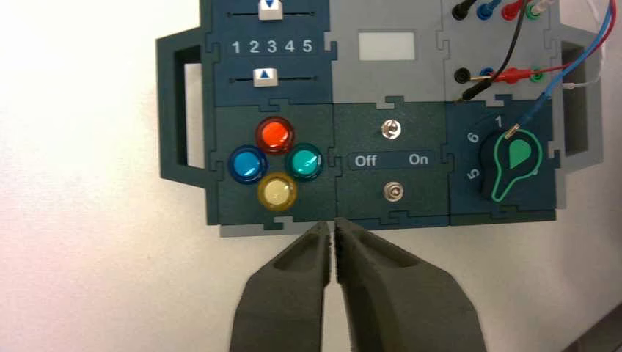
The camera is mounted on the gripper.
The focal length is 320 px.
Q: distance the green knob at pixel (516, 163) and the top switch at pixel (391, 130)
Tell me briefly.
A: It's about 10.6 centimetres.
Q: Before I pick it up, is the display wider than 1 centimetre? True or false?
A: true
